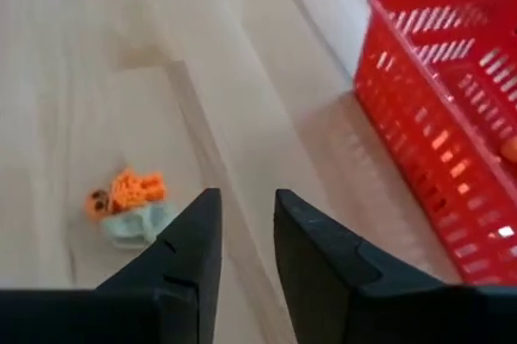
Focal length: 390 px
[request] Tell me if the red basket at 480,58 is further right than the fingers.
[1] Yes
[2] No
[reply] 1
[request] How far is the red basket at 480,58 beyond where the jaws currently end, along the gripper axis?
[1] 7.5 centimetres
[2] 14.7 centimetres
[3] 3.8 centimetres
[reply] 2
